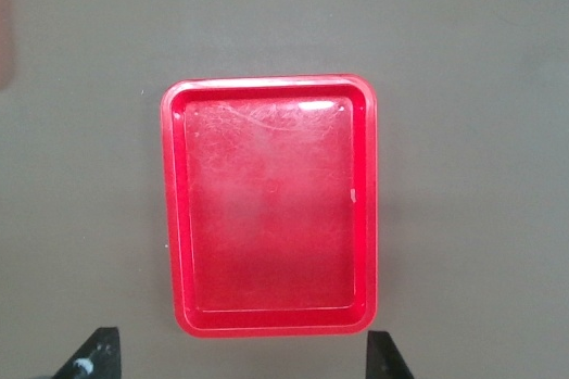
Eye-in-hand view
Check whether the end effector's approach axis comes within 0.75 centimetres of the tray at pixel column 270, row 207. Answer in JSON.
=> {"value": false}
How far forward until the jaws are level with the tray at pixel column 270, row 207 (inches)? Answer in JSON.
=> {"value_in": 15.7}
